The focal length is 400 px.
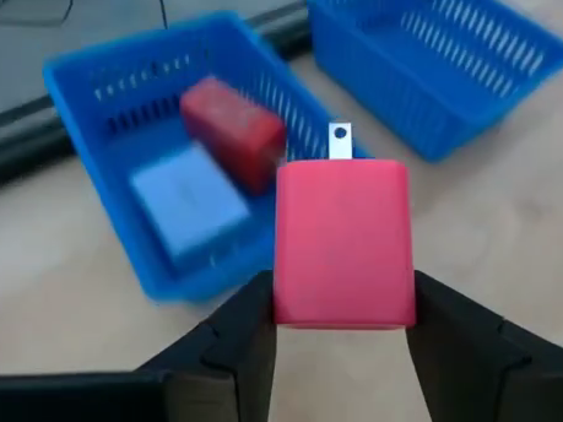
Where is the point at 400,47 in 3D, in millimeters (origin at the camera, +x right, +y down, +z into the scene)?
(97, -133, 319)

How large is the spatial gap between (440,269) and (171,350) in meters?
0.18

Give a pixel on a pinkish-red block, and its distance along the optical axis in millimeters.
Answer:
(342, 241), 87 millimeters

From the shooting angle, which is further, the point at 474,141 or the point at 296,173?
the point at 474,141

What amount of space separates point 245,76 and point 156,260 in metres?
0.13

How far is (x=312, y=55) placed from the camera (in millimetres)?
312

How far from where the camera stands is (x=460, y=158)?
0.26 metres

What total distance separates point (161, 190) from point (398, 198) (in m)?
0.14

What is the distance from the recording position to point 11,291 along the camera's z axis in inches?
7.93

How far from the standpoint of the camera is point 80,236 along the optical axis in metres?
0.22

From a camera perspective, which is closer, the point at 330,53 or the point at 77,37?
the point at 330,53

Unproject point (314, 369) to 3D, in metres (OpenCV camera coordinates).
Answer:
(0.016, 0.075, 0.185)

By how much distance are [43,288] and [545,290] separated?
266mm

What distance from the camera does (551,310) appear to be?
20.6 cm

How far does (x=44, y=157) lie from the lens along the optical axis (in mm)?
241

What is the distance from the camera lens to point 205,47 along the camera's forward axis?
0.24m

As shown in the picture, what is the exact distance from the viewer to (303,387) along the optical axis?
0.593 ft

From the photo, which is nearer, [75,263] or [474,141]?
[75,263]
